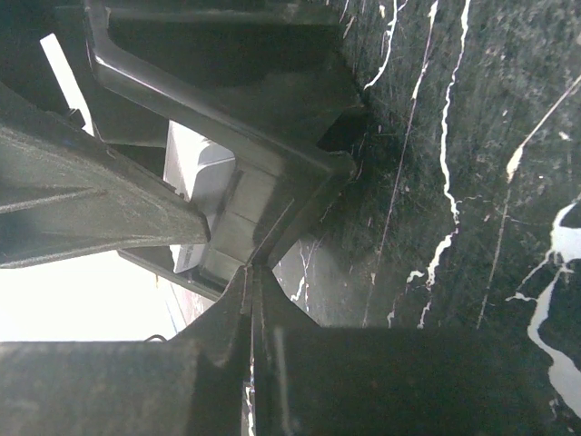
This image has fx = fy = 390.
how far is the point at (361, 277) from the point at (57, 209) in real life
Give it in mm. Close to 107 mm.
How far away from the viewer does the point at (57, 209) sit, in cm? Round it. Roughly 12 cm from the viewpoint.
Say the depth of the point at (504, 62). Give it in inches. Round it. Its depth is about 3 in.
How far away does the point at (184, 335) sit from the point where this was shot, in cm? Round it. The point at (184, 335) sits about 8 cm away.
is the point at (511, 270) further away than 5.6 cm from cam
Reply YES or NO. YES.
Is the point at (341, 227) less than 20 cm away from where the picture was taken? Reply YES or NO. YES.
